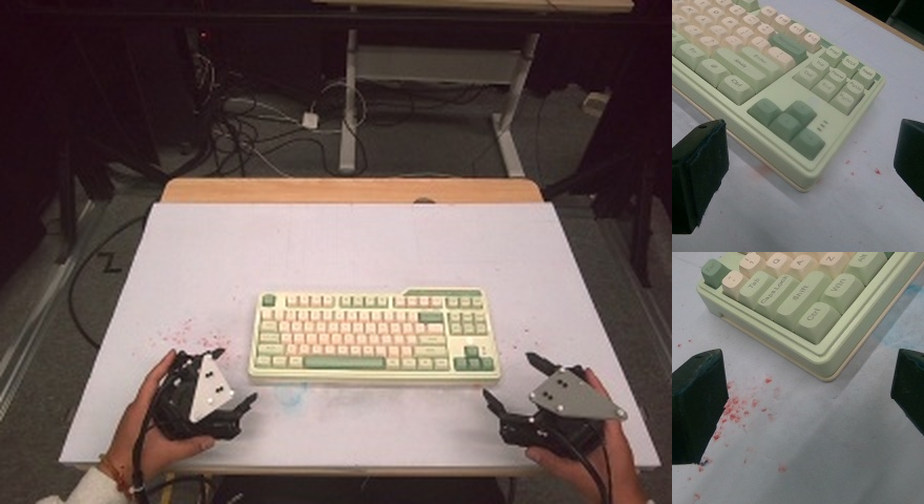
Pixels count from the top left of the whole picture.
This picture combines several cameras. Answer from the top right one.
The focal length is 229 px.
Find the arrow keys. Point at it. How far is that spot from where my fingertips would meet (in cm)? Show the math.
Where the fingertips would meet: at (811, 139), depth ~ 11.2 cm
Arrow keys: at (785, 123), depth ~ 15.7 cm
Ahead = object depth - fingertip depth = 15.7 - 11.2 = 4.5 cm
Right of the fingertips ~ -1.4 cm
Down from the fingertips ~ -0.8 cm
Total distance = sqrt(ahead**2 + right**2 + down**2) = sqrt(4.5**2 + (-1.4)**2 + (-0.8)**2) = 4.8 cm
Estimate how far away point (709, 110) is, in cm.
16.8
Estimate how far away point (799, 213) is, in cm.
14.9
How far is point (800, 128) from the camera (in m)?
0.16
